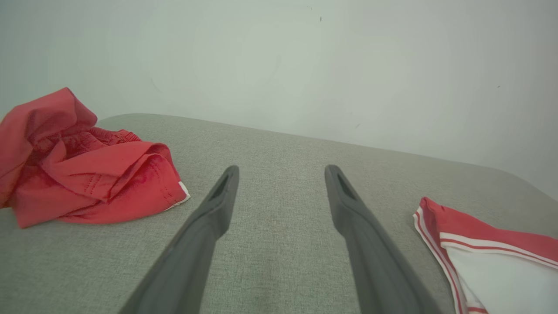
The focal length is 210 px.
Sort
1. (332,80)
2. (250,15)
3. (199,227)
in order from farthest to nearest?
(332,80) → (250,15) → (199,227)

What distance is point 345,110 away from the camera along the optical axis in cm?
60.7

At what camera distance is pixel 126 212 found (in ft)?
0.659

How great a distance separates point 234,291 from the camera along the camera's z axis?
0.570 feet

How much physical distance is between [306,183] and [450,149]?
65.7cm

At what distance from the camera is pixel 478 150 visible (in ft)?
2.228

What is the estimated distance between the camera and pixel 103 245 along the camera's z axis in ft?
0.606

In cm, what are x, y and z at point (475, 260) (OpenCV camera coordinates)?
(20.8, 9.9, 21.2)

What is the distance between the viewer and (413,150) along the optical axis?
26.56 inches

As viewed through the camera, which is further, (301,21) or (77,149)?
(301,21)

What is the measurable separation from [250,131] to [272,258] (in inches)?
11.32

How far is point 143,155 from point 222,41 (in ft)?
1.383

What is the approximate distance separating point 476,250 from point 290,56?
1.716 feet

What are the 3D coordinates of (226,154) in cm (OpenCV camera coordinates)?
(-8.2, -1.9, 33.1)

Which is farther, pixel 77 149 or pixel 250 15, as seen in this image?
pixel 250 15

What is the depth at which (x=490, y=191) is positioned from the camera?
396 mm

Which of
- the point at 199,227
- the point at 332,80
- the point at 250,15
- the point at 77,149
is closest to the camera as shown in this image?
the point at 199,227

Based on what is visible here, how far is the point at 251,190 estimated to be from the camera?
268 millimetres

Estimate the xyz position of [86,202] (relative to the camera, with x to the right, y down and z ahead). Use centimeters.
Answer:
(-17.7, 3.3, 18.8)

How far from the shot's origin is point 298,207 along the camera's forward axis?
0.255 m

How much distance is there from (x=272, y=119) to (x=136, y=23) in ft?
1.324

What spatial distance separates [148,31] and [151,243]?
539mm
